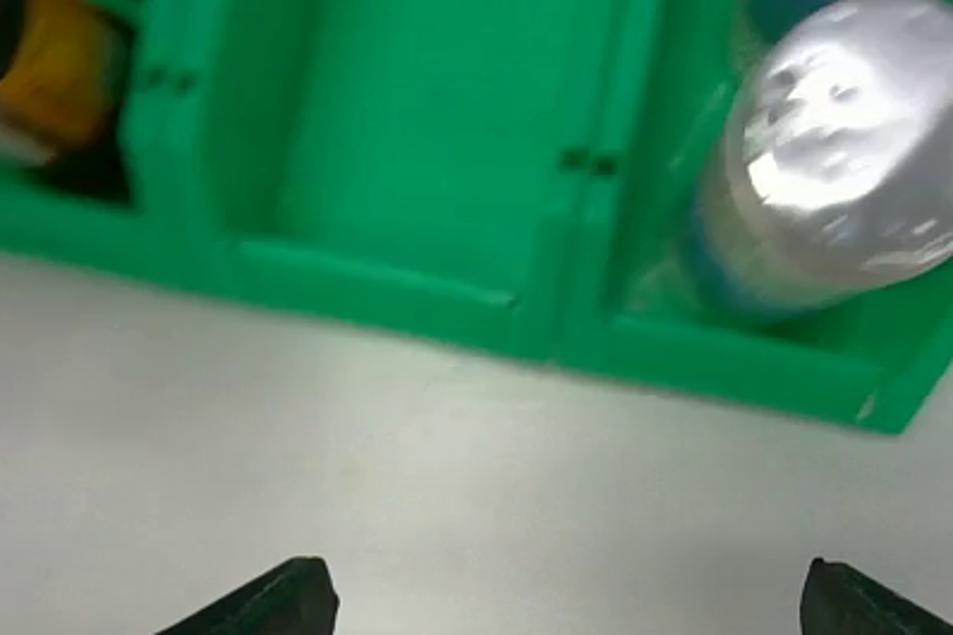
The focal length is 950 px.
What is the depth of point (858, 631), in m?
0.12
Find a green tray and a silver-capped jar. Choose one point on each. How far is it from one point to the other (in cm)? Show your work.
Green tray: at (422, 106), depth ~ 33.8 cm
Silver-capped jar: at (865, 154), depth ~ 19.0 cm
Gap in the image plane ~ 12.8 cm
Depth gap = 33.8 - 19.0 = 14.8 cm
Distance = sqrt(gap in the image plane**2 + depth gap**2) = sqrt(12.8**2 + 14.8**2) = 19.6 cm
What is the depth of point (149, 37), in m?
0.26
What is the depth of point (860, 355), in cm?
32.2
